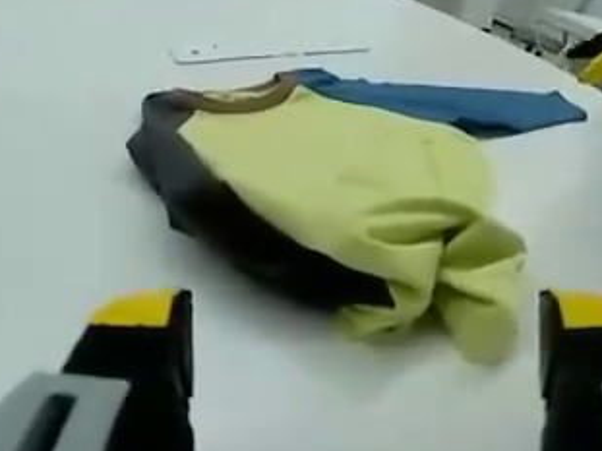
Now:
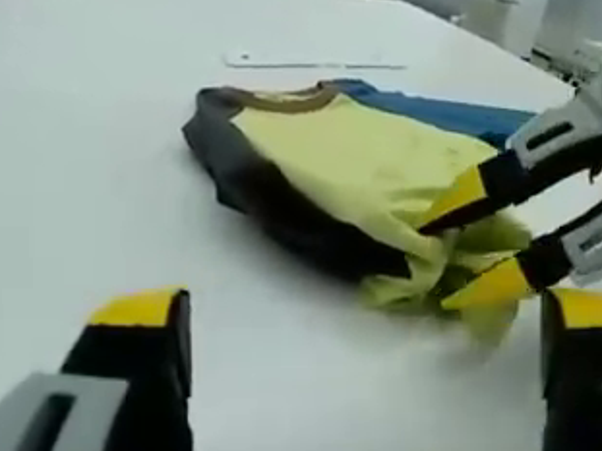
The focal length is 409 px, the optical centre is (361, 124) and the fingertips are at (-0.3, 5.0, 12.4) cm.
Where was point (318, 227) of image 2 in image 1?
[280, 252]
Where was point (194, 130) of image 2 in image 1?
[139, 146]
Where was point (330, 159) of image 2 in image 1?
[290, 163]
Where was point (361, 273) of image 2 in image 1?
[337, 304]
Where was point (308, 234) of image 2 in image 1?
[270, 264]
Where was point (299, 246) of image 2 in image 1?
[262, 277]
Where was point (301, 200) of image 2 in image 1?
[262, 223]
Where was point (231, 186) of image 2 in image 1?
[180, 210]
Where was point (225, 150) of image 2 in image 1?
[173, 165]
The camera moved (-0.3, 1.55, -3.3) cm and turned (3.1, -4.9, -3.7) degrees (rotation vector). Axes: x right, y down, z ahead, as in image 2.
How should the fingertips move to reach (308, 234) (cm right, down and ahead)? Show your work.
Same point in image 1: (270, 264)
Lens distortion: small
Without the rotation = (270, 264) rotated by (-3.1, 4.9, 3.7) degrees = (295, 282)
Shift in y = 282 - 234 = 48 px
Pixels from centre = 282 - 124 = 158 px
Depth = (focal length * move down - pixels from centre * move ahead) / shift = (409 * 1.55 - 158 * (-3.3)) / 48 = (633.95 - (-521.4)) / 48 = 1155.35 / 48 = 24.1 cm
Right of the camera: about -3.2 cm
Down from the camera: about 6.7 cm
From the fingertips = (right, down, depth) - fingertips = (-3.2, 6.7, 24.1) - (-0.3, 5.0, 12.4) = (-2.9, 1.7, 11.7) cm
Between the fingers? no
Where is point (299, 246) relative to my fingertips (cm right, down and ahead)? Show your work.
Same point in image 1: (262, 277)
Lens distortion: significant, but it mostly cancels in the depth
Without the rotation = (262, 277) rotated by (-3.1, 4.9, 3.7) degrees = (286, 294)
Shift in y = 294 - 246 = 48 px
Pixels from centre = 294 - 124 = 170 px
Depth = (focal length * move down - pixels from centre * move ahead) / shift = (409 * 1.55 - 170 * (-3.3)) / 48 = (633.95 - (-561)) / 48 = 1194.95 / 48 = 24.9 cm
Right of the camera: about -4.0 cm
Down from the camera: about 7.8 cm
From the fingertips = (right, down, depth) - fingertips = (-4.0, 7.8, 24.9) - (-0.3, 5.0, 12.4) = (-3.7, 2.8, 12.5) cm
Between the fingers? no
